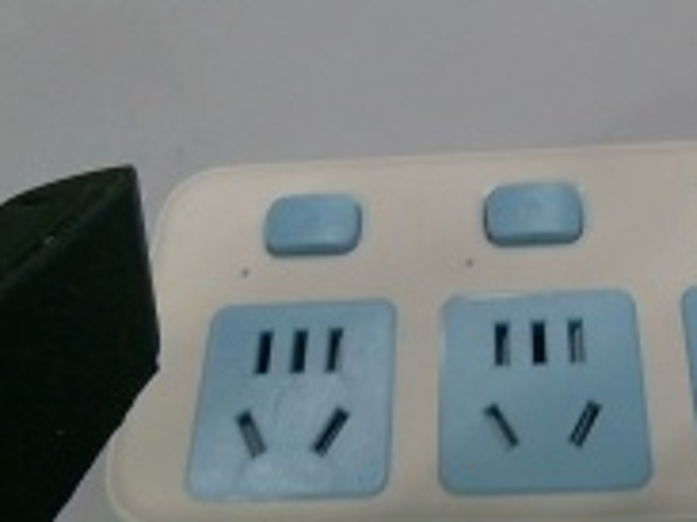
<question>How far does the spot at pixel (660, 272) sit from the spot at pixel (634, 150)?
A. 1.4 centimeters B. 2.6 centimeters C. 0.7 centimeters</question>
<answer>B</answer>
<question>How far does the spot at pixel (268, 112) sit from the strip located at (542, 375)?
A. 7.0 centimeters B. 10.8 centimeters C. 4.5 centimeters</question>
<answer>B</answer>
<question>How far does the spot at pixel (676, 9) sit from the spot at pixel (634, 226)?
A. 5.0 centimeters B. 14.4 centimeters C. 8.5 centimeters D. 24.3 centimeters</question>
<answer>C</answer>
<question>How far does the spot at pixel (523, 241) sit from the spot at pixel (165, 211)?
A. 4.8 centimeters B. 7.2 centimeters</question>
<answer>B</answer>
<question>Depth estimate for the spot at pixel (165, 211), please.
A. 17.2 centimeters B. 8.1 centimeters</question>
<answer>A</answer>
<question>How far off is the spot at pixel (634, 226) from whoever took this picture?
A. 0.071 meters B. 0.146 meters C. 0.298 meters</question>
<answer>B</answer>
